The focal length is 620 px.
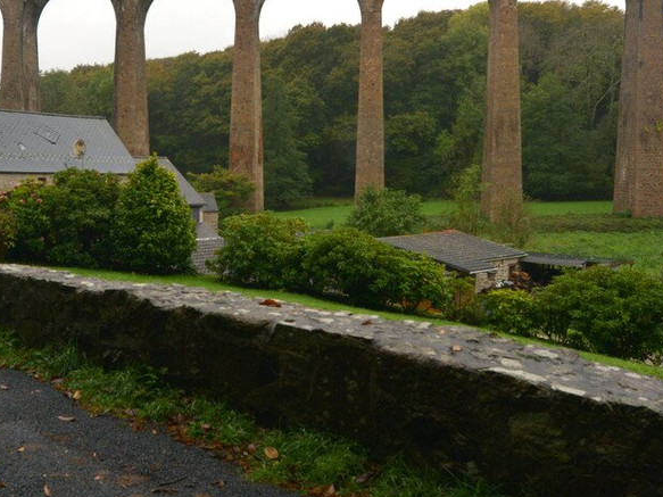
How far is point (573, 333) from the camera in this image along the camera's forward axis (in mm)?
14703

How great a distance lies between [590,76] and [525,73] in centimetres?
571

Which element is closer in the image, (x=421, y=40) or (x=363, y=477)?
(x=363, y=477)

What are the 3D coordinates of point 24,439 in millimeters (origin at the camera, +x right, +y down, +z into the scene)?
(-1682, 1042, 3317)

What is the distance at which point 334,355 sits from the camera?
10.6ft

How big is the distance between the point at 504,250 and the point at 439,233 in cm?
260

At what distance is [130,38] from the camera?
3215 centimetres

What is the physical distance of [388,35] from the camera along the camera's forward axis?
55.0 m

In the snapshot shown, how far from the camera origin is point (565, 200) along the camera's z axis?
4378 centimetres

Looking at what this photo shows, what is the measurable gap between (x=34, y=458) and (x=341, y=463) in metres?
1.56

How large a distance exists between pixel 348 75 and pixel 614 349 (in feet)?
139

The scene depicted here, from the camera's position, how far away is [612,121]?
4407 centimetres

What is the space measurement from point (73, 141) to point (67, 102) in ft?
96.6

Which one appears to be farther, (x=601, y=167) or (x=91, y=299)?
(x=601, y=167)

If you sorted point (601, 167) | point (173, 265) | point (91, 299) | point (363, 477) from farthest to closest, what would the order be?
point (601, 167), point (173, 265), point (91, 299), point (363, 477)

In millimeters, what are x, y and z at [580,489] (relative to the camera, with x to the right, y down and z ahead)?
(952, 927, 2492)

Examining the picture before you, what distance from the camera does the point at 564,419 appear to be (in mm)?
2513

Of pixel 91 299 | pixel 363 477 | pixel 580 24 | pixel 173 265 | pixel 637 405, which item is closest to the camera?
pixel 637 405

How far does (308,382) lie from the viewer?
333 centimetres

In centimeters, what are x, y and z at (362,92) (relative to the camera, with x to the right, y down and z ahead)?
(149, -792, 3145)

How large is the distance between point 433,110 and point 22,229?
3817 centimetres

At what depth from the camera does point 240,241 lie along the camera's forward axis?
21.8 metres

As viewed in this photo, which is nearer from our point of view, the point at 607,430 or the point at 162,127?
the point at 607,430
